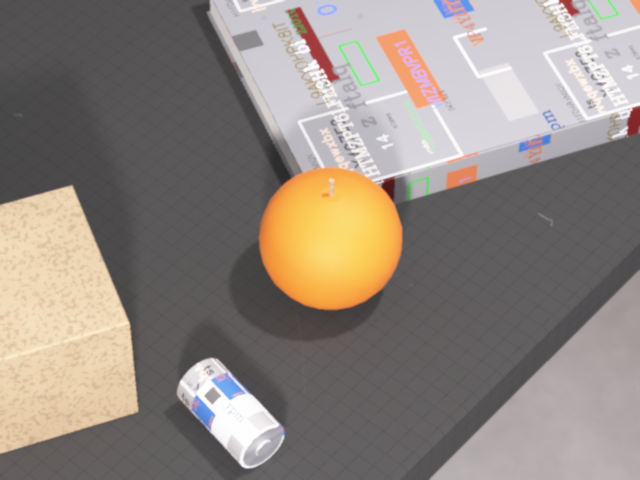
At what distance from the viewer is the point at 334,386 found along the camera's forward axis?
1042 mm

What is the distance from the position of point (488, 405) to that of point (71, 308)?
21.3cm

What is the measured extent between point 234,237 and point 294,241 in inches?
3.11

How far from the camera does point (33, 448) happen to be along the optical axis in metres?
1.02

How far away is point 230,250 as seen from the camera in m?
1.10

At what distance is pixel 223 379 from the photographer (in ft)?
3.32

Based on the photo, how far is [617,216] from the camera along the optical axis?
1114 mm

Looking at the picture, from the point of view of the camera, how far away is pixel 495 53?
1160 millimetres

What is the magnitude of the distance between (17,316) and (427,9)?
324 mm

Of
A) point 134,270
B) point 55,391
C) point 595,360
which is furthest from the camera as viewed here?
point 595,360

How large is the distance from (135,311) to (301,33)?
7.66 inches

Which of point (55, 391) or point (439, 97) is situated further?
point (439, 97)

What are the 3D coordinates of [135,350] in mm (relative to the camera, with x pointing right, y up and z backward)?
(-90, -54, -1055)

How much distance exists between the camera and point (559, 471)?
1.77 meters

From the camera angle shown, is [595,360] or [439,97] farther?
[595,360]

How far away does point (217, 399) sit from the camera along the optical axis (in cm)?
100.6

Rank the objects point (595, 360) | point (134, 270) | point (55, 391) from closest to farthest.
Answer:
point (55, 391), point (134, 270), point (595, 360)

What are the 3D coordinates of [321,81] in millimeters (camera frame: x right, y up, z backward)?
(1, 84, -1146)

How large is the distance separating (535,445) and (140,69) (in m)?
0.72

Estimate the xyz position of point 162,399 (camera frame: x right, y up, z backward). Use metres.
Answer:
(-0.075, -0.076, -1.036)

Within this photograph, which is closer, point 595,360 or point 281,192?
point 281,192

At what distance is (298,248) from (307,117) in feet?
0.40

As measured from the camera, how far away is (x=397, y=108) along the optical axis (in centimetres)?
113.3
